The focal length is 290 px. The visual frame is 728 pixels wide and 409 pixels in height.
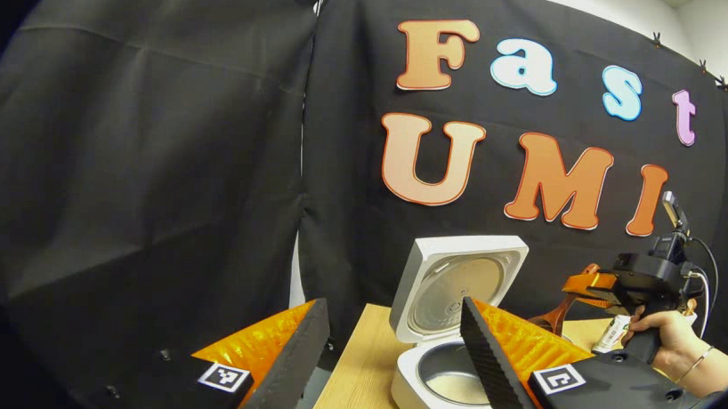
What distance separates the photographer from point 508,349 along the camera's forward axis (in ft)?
0.293

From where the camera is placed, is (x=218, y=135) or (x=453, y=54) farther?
(x=453, y=54)

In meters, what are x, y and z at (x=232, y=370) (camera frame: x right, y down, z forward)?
(-0.046, 0.063, 0.073)

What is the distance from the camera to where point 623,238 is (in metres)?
0.701

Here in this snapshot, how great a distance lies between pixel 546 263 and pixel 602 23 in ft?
3.658

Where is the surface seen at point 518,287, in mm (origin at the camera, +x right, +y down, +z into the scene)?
(518, 336, 837)

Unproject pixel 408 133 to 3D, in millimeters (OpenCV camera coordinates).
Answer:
(140, -254, 869)

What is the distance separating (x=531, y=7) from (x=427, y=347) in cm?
125.2

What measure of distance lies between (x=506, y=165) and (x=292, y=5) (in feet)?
3.062

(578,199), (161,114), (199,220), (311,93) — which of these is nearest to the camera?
(161,114)

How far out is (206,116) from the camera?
20.74 inches

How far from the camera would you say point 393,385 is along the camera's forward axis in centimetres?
43.4

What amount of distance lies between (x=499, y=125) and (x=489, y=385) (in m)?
0.873

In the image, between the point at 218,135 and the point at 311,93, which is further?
the point at 311,93

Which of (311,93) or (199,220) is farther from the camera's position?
(311,93)

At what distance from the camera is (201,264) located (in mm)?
564

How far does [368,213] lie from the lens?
99.9 centimetres

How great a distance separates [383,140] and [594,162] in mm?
730

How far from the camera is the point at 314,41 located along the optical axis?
2.877 feet

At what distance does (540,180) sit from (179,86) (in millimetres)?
1006

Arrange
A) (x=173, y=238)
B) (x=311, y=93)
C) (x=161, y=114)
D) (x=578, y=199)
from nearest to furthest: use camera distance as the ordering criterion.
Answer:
(x=161, y=114)
(x=173, y=238)
(x=578, y=199)
(x=311, y=93)

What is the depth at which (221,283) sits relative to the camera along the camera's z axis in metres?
0.630

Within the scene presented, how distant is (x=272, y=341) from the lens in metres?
0.104
